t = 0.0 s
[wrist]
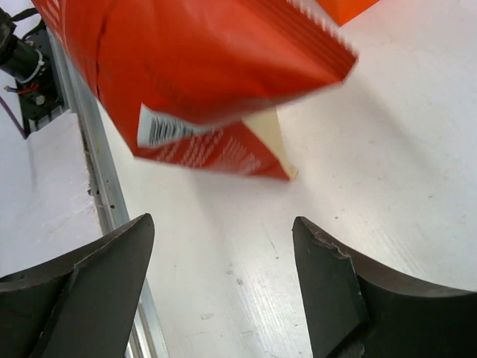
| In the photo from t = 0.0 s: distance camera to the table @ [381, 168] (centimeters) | 32 |
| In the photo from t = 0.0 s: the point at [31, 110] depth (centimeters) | 54 |
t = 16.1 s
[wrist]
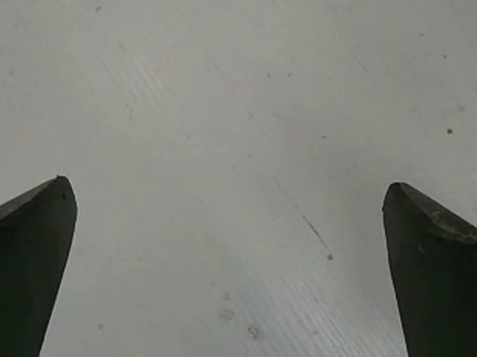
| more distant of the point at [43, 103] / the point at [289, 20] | point at [43, 103] |
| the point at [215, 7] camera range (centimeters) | 30 |
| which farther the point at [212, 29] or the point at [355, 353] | point at [212, 29] |
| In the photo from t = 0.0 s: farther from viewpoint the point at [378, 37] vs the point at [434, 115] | point at [378, 37] |
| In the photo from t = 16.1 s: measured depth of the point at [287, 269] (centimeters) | 27 |
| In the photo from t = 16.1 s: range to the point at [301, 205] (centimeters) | 27 |
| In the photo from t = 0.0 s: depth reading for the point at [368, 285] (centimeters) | 7 |
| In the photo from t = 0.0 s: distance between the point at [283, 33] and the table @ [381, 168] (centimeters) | 24 |
